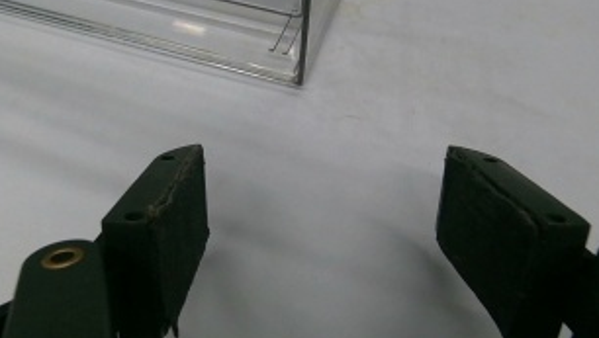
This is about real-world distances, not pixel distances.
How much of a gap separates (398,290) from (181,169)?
0.206 ft

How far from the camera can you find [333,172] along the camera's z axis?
126mm

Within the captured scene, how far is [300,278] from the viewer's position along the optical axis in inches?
4.31

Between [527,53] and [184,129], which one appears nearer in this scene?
[184,129]

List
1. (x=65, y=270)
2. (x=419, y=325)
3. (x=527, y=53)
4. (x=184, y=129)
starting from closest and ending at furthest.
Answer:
1. (x=65, y=270)
2. (x=419, y=325)
3. (x=184, y=129)
4. (x=527, y=53)

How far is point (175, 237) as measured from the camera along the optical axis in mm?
76

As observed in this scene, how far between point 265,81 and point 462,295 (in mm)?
89

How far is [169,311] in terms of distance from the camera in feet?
0.239

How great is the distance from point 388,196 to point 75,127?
98mm

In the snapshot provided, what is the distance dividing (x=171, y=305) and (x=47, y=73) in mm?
108

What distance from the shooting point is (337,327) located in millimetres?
104

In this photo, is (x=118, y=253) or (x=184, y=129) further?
(x=184, y=129)

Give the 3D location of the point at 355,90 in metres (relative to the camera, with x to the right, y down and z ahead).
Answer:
(0.019, -0.026, 0.143)

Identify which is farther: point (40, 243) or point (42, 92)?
point (42, 92)

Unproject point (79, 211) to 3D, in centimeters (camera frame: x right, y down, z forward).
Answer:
(-6.1, 1.2, 11.6)

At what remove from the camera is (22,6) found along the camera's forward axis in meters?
0.158

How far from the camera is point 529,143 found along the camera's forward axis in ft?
0.445

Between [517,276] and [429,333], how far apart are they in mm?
39

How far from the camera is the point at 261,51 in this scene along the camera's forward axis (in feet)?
0.495

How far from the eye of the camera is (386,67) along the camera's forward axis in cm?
15.0

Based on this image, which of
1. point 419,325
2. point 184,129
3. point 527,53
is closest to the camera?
point 419,325

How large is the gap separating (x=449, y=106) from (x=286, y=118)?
5.4 centimetres

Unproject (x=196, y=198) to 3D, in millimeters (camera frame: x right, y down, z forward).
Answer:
(-22, 6, 89)
